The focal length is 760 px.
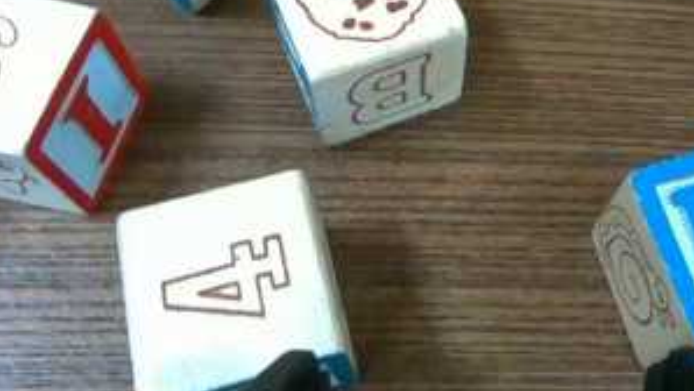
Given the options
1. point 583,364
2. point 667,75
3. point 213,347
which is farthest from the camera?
point 667,75

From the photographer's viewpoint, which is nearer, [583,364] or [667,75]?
[583,364]

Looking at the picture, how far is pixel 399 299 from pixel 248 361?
3.9 centimetres

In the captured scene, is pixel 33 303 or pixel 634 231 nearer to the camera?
pixel 634 231

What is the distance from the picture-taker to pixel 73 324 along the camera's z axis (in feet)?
0.492

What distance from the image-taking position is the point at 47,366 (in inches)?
5.81

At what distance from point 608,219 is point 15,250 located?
11.0cm

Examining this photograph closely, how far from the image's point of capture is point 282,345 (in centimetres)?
11.4

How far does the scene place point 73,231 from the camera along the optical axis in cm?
15.7

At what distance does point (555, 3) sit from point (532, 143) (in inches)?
1.46

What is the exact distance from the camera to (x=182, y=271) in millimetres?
120

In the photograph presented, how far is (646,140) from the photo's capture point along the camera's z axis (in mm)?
153

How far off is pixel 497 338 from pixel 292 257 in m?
0.046

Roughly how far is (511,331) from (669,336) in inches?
1.25

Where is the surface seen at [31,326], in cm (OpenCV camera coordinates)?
(-5.5, 2.3, 15.1)

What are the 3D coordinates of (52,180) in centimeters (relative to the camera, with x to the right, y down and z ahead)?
(-4.9, -0.3, 14.1)

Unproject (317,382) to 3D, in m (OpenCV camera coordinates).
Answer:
(-0.003, 0.022, 0.096)

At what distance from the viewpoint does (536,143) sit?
6.09 inches

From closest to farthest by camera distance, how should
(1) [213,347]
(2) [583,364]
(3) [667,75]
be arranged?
(1) [213,347] < (2) [583,364] < (3) [667,75]

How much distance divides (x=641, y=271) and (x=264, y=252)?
2.42 inches

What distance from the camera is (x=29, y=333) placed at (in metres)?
0.150

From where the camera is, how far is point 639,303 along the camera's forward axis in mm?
128
